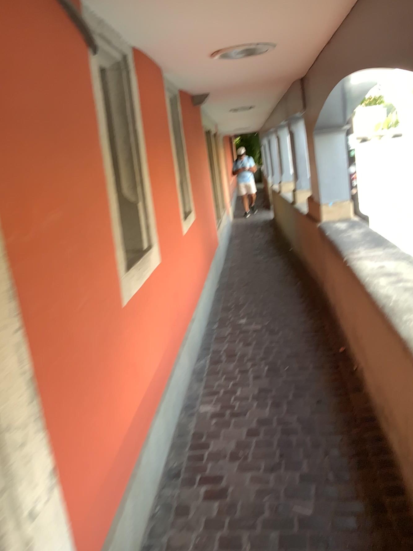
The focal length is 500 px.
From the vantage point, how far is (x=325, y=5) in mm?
2111

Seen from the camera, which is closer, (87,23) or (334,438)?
(87,23)

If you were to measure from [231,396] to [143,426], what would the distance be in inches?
36.7

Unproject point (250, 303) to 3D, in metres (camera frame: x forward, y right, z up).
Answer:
(4.83, 0.43, -0.27)

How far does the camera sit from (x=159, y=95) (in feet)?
10.6

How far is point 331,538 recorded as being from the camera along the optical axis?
1835 mm

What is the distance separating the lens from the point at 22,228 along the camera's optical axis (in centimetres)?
128

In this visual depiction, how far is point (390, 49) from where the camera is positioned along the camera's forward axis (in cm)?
170

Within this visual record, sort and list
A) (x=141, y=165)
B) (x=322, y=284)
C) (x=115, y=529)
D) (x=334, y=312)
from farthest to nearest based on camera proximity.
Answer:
(x=322, y=284)
(x=334, y=312)
(x=141, y=165)
(x=115, y=529)

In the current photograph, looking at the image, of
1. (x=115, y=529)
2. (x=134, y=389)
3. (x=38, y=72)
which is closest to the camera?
(x=38, y=72)

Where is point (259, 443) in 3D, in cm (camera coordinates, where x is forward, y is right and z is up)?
(249, 27, -84)

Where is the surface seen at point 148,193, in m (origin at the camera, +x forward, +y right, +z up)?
(2.77, -0.32, 0.45)

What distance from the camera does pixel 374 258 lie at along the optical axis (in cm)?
310

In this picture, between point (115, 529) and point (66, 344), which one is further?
point (115, 529)

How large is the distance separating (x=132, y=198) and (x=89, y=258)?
0.99 meters

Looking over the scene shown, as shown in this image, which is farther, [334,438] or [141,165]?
[141,165]

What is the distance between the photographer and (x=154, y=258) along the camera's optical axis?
2799mm

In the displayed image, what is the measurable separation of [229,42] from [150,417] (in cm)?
195

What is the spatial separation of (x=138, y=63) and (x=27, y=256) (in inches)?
72.7

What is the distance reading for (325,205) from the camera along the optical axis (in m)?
4.91

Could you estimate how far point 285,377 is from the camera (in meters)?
3.19

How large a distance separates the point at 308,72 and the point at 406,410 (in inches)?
110

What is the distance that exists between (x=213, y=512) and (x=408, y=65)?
1797 millimetres
